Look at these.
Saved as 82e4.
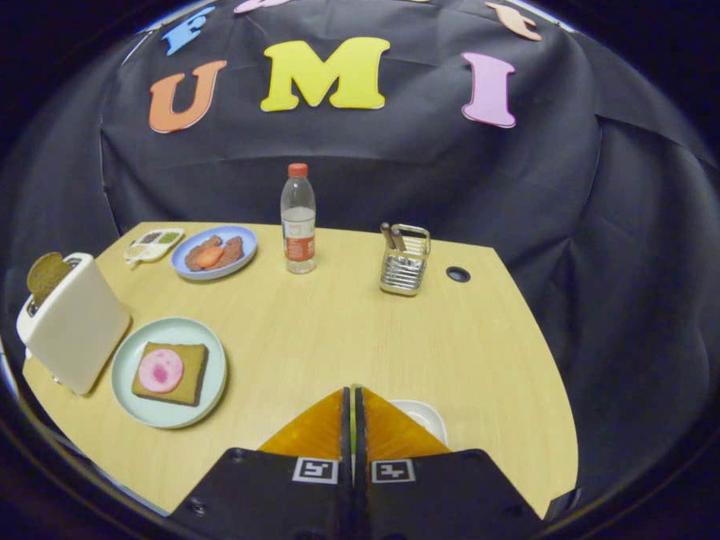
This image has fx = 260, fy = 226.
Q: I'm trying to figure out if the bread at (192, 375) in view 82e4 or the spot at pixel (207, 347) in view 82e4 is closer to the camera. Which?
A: Pretty sure it's the bread at (192, 375) in view 82e4.
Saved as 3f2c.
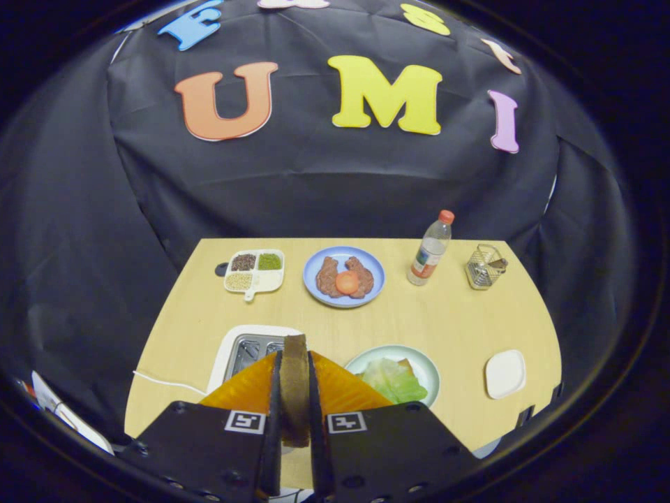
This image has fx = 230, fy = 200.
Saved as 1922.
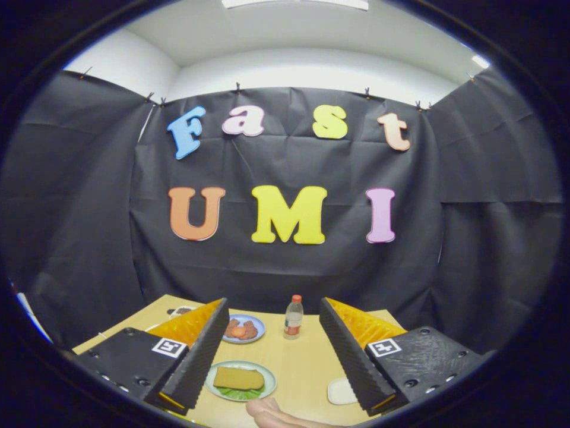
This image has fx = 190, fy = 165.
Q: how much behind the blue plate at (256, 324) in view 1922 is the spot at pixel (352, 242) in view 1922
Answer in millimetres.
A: Roughly 242 mm farther from the camera.
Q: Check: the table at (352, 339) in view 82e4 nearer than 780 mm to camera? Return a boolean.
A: True
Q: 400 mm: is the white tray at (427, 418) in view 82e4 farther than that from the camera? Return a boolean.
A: False
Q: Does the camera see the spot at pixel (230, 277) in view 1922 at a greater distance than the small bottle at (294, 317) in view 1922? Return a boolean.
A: True
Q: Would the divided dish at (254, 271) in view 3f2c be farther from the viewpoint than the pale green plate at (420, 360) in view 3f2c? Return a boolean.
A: True
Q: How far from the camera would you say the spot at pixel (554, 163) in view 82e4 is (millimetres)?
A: Close to 551 mm.
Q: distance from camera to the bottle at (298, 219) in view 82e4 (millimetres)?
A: Roughly 425 mm.
